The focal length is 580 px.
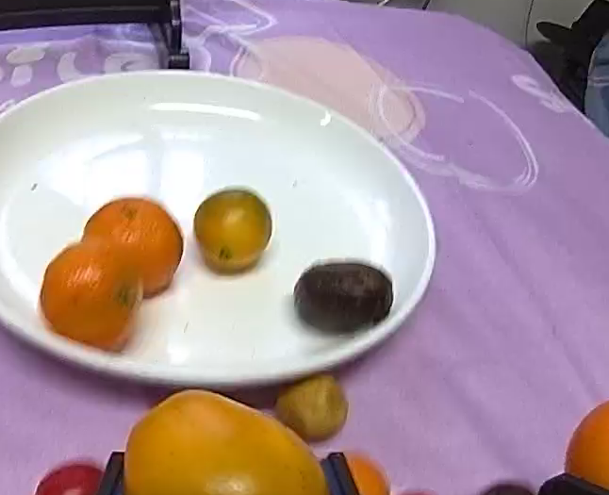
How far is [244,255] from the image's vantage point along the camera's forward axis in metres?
0.274

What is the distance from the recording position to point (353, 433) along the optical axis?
0.796 feet

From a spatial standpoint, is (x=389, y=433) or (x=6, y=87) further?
(x=6, y=87)

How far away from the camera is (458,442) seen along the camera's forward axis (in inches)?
9.94

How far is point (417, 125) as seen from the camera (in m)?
0.450

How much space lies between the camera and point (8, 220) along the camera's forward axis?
0.278 m

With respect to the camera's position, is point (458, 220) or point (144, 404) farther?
point (458, 220)

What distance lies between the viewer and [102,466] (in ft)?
0.661

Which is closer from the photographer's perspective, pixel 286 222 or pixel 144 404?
pixel 144 404

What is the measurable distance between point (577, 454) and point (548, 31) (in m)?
1.347

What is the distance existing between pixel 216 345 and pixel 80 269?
0.072 meters

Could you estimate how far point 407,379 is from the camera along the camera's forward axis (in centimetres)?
27.3

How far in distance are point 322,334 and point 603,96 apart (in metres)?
1.065

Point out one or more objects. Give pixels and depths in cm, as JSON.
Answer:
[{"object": "small yellow-orange fruit", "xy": [232, 231], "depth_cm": 27.0}, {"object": "dark fruit", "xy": [343, 297], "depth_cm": 25.1}, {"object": "white oval plate", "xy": [46, 160], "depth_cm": 32.0}]

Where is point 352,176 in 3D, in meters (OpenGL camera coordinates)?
(0.030, 0.045, -0.364)

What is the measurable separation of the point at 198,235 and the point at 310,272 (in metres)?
0.058

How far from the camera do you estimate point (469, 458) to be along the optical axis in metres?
0.247

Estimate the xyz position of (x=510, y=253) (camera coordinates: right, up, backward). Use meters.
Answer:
(0.136, -0.001, -0.365)
